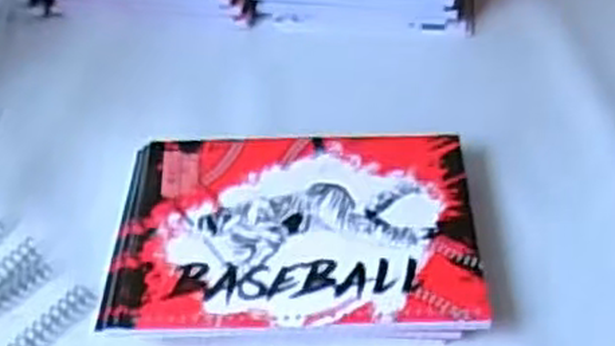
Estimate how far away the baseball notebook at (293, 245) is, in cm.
51.8
